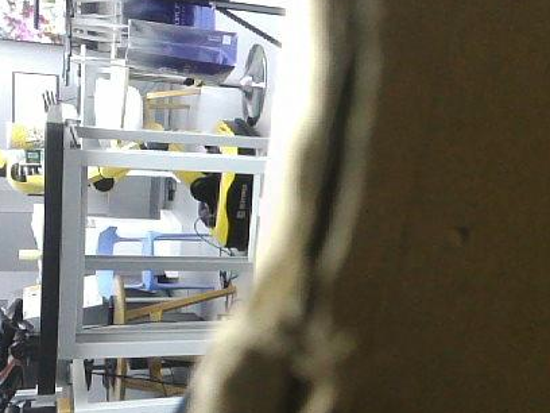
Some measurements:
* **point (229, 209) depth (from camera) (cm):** 335.7
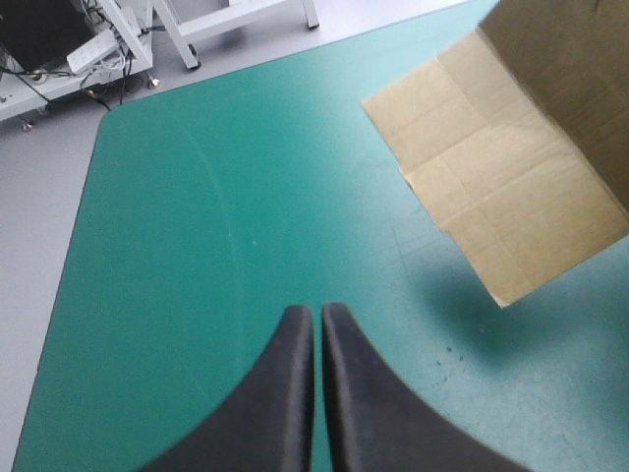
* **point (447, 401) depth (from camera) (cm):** 35.2
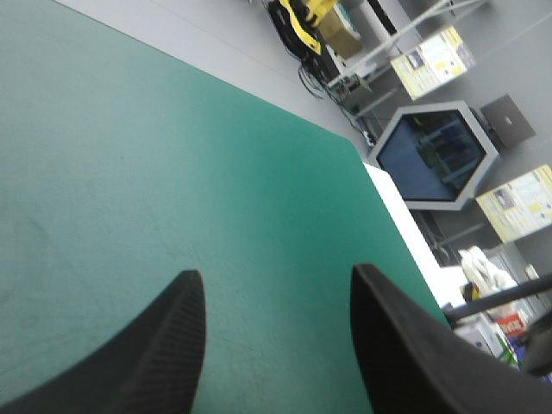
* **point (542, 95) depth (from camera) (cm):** 410.6
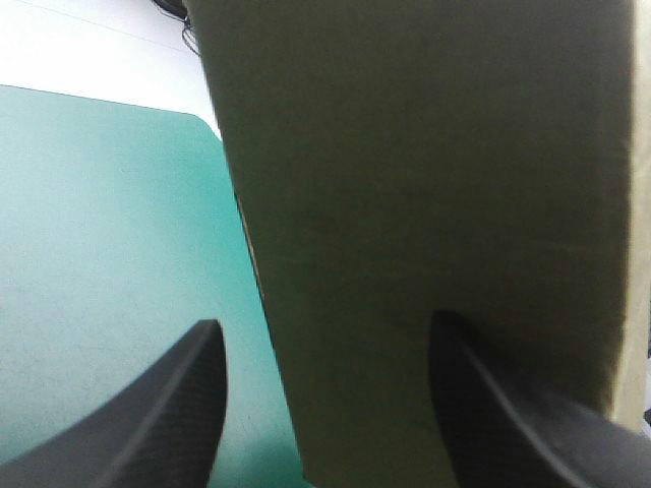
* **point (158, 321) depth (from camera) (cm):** 51.7
